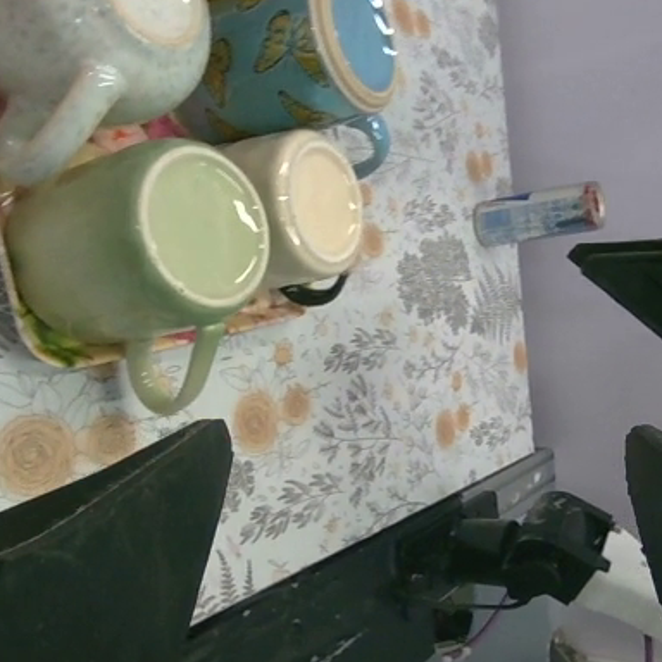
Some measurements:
Would moving right or moving left take the gripper toward the speckled white mug at 87,26? left
Say the gripper slides left. Does it end up farther from the floral tray at 49,345? no
Relative to the photo, should the speckled white mug at 87,26 be pushed down or up so it arrives at the floral tray at 49,345? down
Is it more than 15 inches in a straight line from the gripper's fingertips to the green mug at 140,247? no
